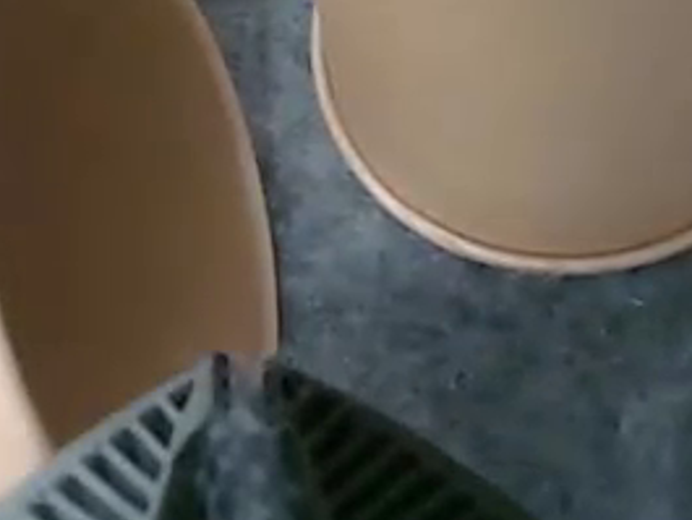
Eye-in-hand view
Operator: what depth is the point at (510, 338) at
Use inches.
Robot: I'd say 5.8 inches.
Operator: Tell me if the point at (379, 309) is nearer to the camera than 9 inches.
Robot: yes
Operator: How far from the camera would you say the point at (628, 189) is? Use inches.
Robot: About 5.1 inches.
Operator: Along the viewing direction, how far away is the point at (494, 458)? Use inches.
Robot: It's 5.7 inches away.
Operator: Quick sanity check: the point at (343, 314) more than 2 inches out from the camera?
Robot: yes
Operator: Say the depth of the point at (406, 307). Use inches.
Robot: Maybe 5.9 inches.
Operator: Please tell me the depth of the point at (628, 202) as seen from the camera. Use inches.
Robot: It's 5.2 inches away.
